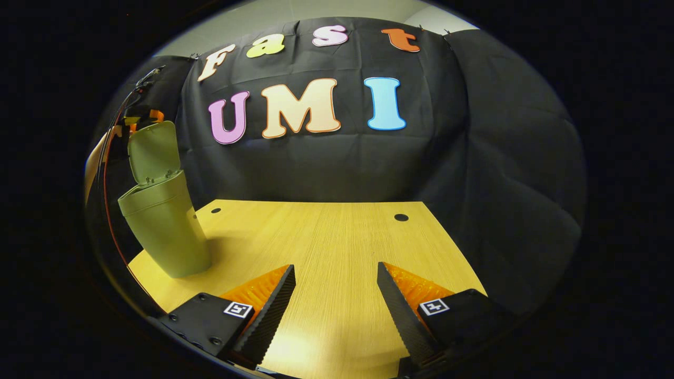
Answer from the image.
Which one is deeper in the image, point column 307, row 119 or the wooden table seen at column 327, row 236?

Point column 307, row 119

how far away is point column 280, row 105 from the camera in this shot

60.9 centimeters

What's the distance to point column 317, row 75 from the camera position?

54.2 centimeters

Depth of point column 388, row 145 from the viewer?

64.4 centimeters

